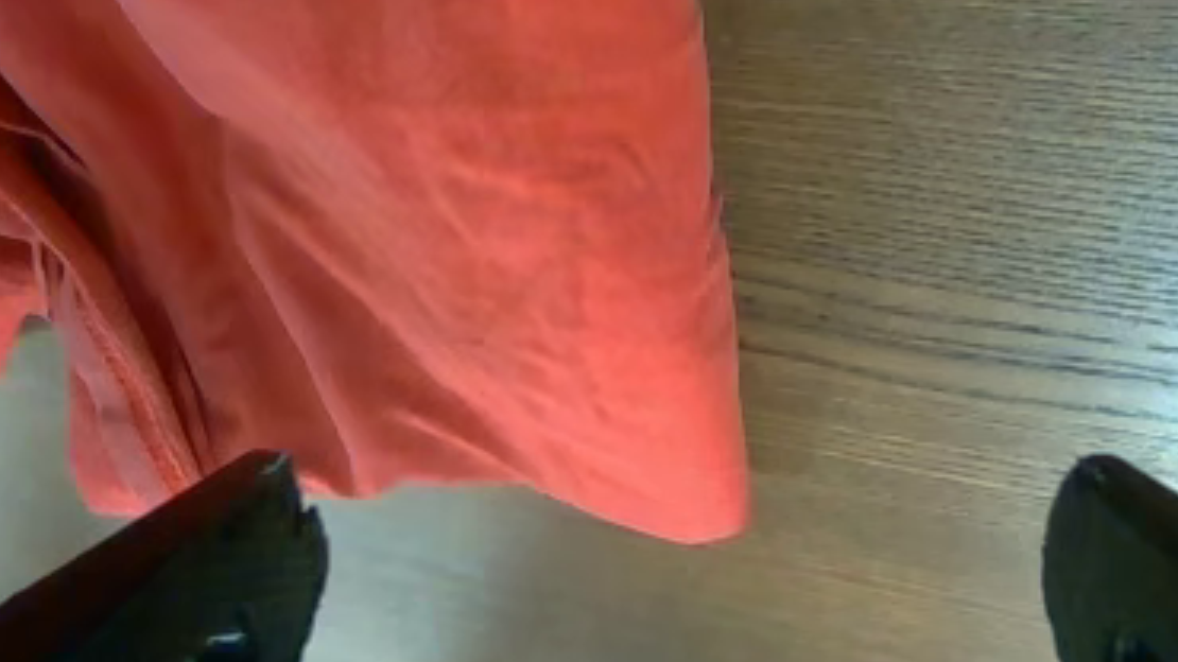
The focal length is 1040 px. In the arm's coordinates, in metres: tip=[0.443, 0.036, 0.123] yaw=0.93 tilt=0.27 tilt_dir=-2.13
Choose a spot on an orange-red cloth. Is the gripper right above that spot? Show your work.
Orange-red cloth: pixel (189, 20)
Where the gripper would land: (857, 101)
Offset right in the picture ≈ -0.113 m
Offset up in the picture ≈ 0.022 m
Picture right, in the arm's axes = (cos(yaw), sin(yaw)) = (cos(0.93), sin(0.93)) = (0.598, 0.802)
Picture up, in the arm's axes = (-sin(yaw), cos(yaw)) = (-0.802, 0.598)
Move = offset right · picture right + offset up · picture up = -0.113 · (0.598, 0.802) + 0.022 · (-0.802, 0.598) = (-0.085, -0.077) m
Goal = tip + move = (0.443, 0.036) + (-0.085, -0.077) = (0.358, -0.041) m
Distance to move = √((-0.085)² + (-0.077)²) = 0.115 m
Lined up (within 0.02 m)? 0.115 ≥ 0.02, so no
